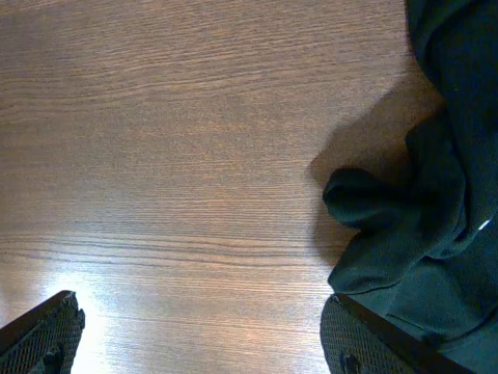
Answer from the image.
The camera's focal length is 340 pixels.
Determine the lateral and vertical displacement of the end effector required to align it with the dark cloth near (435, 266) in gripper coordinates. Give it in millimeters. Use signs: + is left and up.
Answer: [-189, -100]
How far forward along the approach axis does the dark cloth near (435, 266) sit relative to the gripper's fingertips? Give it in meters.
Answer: 0.15
